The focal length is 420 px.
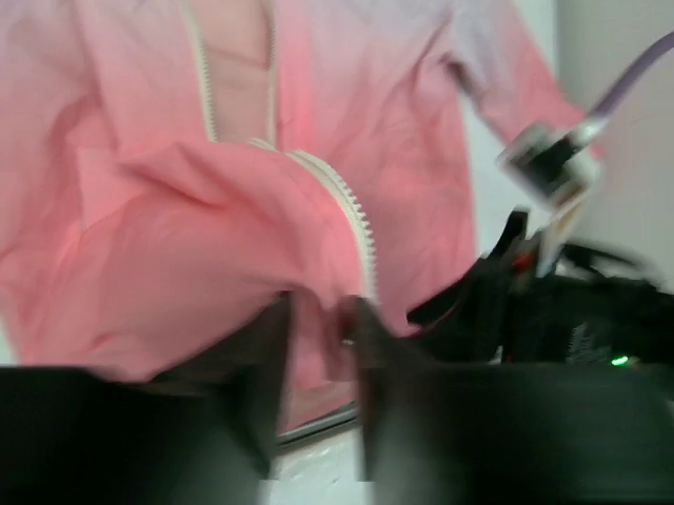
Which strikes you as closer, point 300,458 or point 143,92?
point 143,92

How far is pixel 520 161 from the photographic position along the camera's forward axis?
208 millimetres

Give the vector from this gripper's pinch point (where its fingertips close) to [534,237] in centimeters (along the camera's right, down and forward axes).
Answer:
(11.2, -2.7, 7.2)

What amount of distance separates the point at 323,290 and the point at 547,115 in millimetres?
654

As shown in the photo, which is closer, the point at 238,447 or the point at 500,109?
the point at 238,447

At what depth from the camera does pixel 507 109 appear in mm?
591

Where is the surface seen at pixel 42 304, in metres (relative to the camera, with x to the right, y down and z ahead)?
(-0.191, 0.031, 0.265)

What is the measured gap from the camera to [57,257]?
0.895 feet

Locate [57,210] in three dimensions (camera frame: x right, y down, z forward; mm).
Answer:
(-184, -30, 269)

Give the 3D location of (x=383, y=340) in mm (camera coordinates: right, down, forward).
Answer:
(11, 20, 98)

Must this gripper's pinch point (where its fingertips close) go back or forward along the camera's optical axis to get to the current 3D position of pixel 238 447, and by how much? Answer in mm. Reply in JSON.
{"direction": "back", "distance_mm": 77}

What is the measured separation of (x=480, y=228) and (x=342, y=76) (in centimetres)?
29.9

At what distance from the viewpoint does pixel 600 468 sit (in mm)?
29

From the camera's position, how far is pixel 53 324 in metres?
0.261

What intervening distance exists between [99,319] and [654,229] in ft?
2.578

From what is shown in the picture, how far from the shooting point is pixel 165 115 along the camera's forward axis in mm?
302

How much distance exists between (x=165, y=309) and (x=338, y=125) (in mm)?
256

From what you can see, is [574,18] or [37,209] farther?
[574,18]

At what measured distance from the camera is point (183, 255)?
9.34 inches

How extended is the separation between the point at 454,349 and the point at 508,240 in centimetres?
7.7

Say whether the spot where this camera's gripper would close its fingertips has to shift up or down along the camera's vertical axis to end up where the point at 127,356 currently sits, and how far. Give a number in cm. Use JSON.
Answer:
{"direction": "down", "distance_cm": 4.5}

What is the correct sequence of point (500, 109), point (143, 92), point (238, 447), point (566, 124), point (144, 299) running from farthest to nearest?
1. point (566, 124)
2. point (500, 109)
3. point (143, 92)
4. point (144, 299)
5. point (238, 447)

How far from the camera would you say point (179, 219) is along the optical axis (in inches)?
10.03

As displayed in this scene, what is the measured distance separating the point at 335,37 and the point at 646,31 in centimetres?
58.2

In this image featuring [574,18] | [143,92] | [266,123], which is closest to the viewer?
[143,92]

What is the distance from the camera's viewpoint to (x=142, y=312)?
24.5 cm

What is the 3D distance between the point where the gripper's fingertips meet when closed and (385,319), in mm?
330
